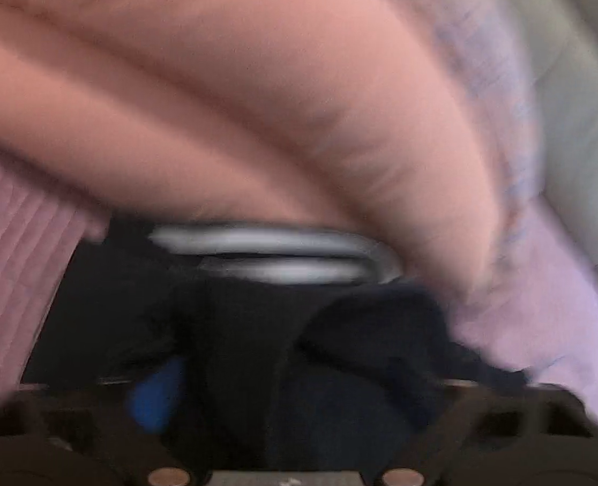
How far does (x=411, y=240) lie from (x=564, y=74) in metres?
0.68

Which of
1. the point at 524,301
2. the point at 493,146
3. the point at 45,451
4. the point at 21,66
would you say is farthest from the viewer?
the point at 524,301

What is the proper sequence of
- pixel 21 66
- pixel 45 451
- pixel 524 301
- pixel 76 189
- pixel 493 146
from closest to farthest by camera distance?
pixel 45 451, pixel 21 66, pixel 76 189, pixel 493 146, pixel 524 301

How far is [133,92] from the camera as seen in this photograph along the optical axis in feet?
0.54

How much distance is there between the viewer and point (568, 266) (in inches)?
31.63

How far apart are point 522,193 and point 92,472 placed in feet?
1.18

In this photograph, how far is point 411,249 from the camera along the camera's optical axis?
0.25 metres

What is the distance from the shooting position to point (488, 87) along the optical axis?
0.886 feet

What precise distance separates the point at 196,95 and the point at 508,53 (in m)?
0.27

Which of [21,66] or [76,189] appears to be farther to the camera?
[76,189]

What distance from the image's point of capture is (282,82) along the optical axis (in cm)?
17.6

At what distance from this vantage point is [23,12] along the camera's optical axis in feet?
0.43

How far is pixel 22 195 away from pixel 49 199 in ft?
0.05

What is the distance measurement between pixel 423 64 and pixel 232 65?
111 mm

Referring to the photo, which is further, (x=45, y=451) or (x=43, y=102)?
(x=43, y=102)

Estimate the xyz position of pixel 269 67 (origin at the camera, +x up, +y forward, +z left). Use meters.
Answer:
(0.080, 0.171, 0.013)

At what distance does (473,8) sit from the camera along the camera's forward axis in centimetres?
25.5

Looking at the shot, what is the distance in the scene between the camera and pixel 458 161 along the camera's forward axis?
0.23 m

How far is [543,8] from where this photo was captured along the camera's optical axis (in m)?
0.56

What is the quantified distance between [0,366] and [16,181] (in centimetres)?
10.3

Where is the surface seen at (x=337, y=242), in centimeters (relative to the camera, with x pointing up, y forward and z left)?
(0.0, 22.3, -2.1)

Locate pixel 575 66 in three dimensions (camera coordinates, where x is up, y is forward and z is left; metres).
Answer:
(0.364, 0.614, -0.554)

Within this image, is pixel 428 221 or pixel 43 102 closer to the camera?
pixel 43 102
